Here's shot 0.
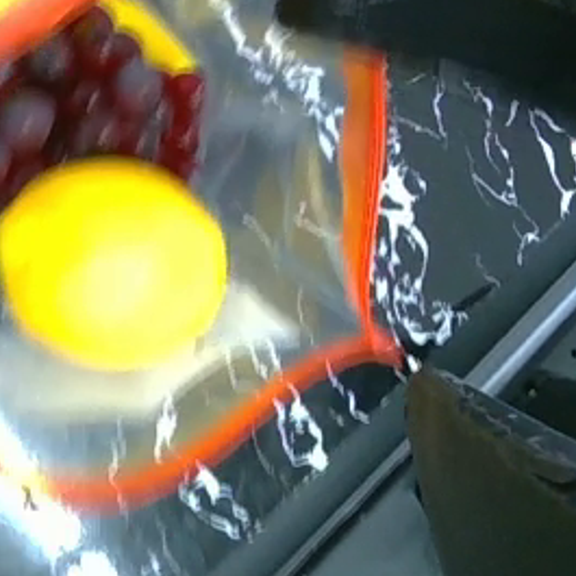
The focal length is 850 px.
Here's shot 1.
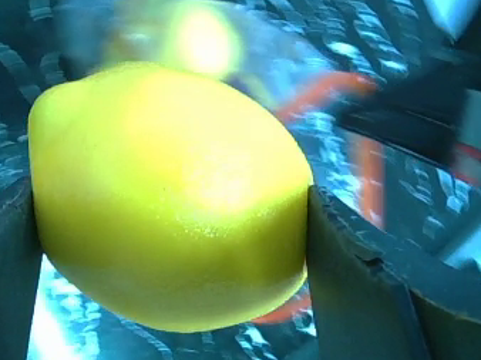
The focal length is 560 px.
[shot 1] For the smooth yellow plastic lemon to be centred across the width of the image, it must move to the right.
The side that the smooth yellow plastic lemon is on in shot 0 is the left.
